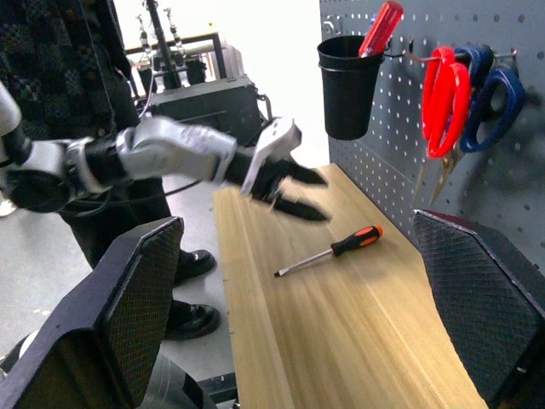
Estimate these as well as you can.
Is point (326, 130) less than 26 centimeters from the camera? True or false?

False.

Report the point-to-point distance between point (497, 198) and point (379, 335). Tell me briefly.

About 19.4 centimeters, straight-line.

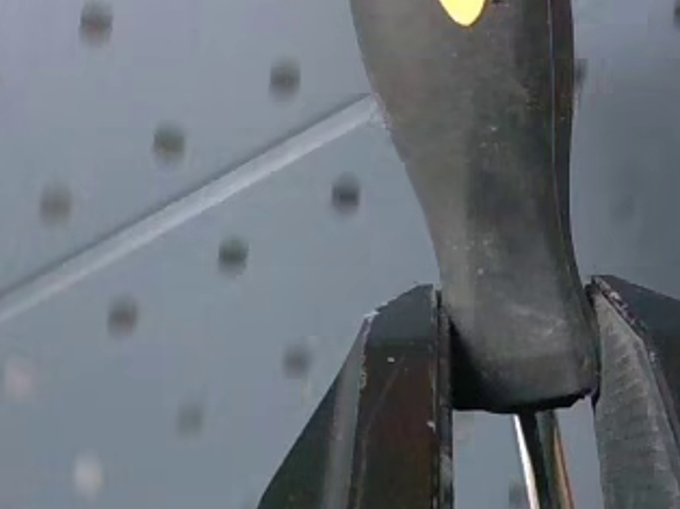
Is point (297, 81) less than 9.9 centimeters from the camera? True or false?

False.

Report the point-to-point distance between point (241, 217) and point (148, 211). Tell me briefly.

About 2.0 centimeters, straight-line.

